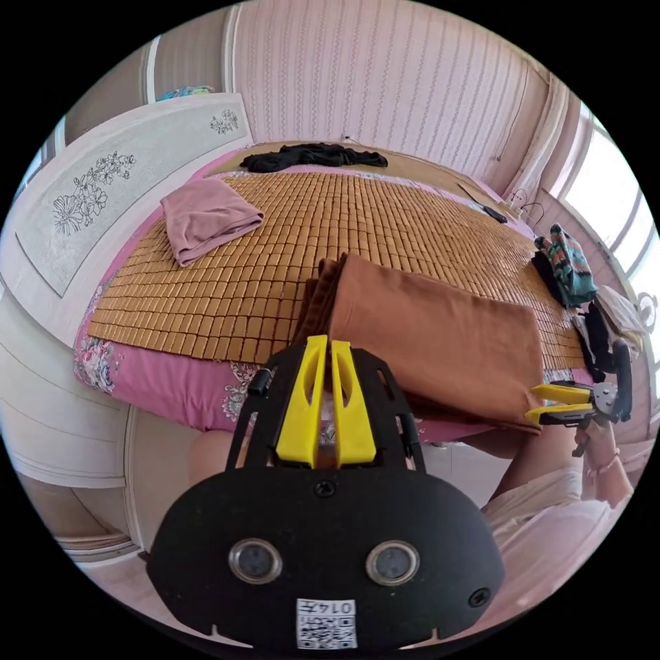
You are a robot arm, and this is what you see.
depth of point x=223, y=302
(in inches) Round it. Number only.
15

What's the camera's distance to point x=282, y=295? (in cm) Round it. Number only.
39

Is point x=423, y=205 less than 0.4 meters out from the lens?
Nope.

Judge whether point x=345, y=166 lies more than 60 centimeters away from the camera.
Yep.

